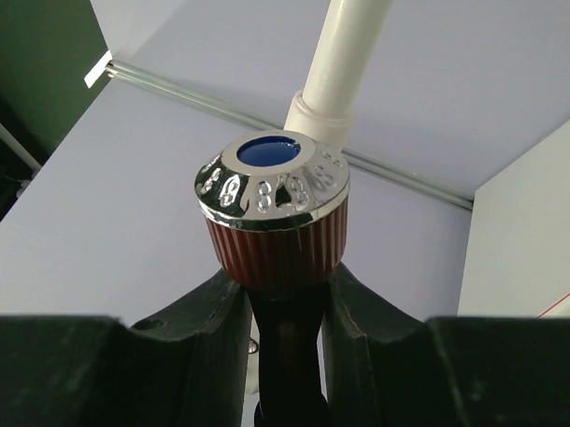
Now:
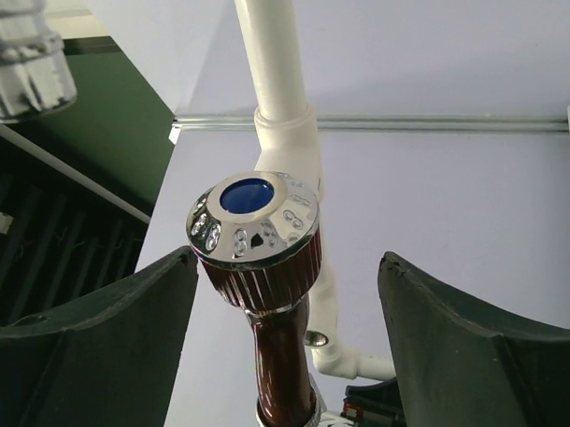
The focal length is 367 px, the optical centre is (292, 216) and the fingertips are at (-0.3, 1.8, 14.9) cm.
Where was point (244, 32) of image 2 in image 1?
[327, 26]
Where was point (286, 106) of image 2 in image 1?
[334, 105]
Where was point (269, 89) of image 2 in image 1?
[331, 84]
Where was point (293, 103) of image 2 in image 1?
[342, 104]
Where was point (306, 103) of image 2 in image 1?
[349, 109]
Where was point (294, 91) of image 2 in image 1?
[350, 95]
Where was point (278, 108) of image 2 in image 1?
[328, 104]
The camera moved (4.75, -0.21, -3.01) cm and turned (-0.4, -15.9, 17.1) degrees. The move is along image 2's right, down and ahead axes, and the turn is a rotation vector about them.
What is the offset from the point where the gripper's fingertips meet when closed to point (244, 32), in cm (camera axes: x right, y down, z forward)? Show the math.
In image 1: (327, 26)
Lens distortion: small
With the camera's turn undone = (327, 26) rotated by (0.4, 15.9, -17.1) degrees = (371, -3)
Disparity in x = 371 - 244 = 127 px
Pixels from centre = 371 - 292 = 79 px
Depth = (focal length * move right - pixels from centre * move ahead) / disparity = (367 * 4.75 - 79 * (-3.01)) / 127 = (1743.25 - (-237.79)) / 127 = 1981.04 / 127 = 15.6 cm
Right of the camera = (x - centre x) * depth / focal length = (244 - 292) * 15.6 / 367 = -2.0 cm
Down from the camera = (y - centre y) * depth / focal length = (32 - 216) * 15.6 / 367 = -7.8 cm
Offset = (right, down, depth) - fingertips = (-2.0, -7.8, 15.6) - (-0.3, 1.8, 14.9) = (-1.7, -9.6, 0.7) cm
Between the fingers? no
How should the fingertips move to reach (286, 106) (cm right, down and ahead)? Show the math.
In image 1: (334, 105)
Lens distortion: small
With the camera's turn undone = (334, 105) rotated by (0.4, 15.9, -17.1) degrees = (403, 72)
Disparity in x = 403 - 286 = 117 px
Pixels from centre = 403 - 292 = 111 px
Depth = (focal length * move right - pixels from centre * move ahead) / disparity = (367 * 4.75 - 111 * (-3.01)) / 117 = (1743.25 - (-334.11)) / 117 = 2077.36 / 117 = 17.8 cm
Right of the camera = (x - centre x) * depth / focal length = (286 - 292) * 17.8 / 367 = -0.3 cm
Down from the camera = (y - centre y) * depth / focal length = (106 - 216) * 17.8 / 367 = -5.3 cm
Offset = (right, down, depth) - fingertips = (-0.3, -5.3, 17.8) - (-0.3, 1.8, 14.9) = (0.0, -7.1, 2.9) cm
Between the fingers? no
